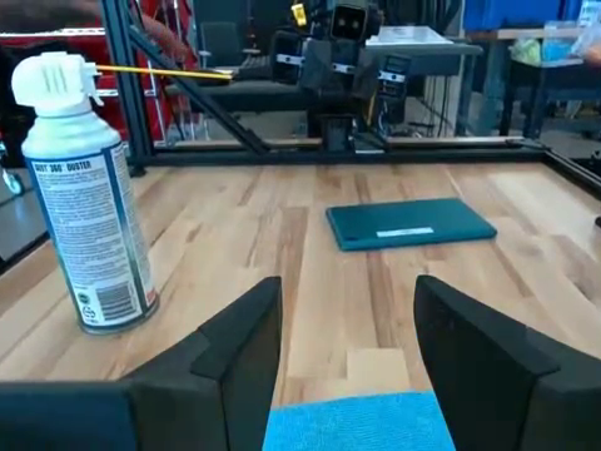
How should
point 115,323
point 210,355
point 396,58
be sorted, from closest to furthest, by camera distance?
point 210,355 → point 115,323 → point 396,58

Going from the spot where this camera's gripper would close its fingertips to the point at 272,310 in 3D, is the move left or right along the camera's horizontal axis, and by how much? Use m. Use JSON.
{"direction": "left", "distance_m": 0.020}

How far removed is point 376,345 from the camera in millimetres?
332

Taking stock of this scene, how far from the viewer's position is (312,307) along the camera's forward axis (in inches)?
14.80

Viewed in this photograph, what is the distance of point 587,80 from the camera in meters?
2.00

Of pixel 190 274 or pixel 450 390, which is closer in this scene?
pixel 450 390

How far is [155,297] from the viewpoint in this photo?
387 mm

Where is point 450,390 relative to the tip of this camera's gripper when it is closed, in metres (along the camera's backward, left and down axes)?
(0.025, -0.017, 0.016)

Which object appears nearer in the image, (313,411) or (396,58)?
(313,411)

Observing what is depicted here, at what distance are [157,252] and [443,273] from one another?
0.32 meters

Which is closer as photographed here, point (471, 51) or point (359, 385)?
point (359, 385)

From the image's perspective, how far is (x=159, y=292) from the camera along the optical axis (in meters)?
0.40

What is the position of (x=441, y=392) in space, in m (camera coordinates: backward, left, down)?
(-0.088, -0.031, 0.037)

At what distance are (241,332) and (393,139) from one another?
2.548ft

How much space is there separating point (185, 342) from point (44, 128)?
27.9 centimetres

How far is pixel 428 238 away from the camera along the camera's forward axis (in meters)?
0.47

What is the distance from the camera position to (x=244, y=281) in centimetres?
41.4

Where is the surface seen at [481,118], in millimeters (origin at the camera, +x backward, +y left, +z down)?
(-2639, -1195, -706)

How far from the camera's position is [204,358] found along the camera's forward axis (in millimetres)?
63

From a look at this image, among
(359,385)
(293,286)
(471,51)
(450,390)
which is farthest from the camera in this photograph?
(471,51)

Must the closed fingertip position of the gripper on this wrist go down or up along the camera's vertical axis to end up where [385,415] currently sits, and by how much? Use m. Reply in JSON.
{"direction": "down", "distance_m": 0.102}

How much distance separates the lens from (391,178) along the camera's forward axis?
664 mm

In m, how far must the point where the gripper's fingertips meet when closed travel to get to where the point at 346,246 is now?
0.36

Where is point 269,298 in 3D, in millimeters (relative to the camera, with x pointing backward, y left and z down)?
(-88, 6, 16)

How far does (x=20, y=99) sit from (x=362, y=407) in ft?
0.99

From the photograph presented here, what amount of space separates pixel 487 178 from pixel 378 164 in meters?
0.18

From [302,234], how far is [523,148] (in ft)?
1.63
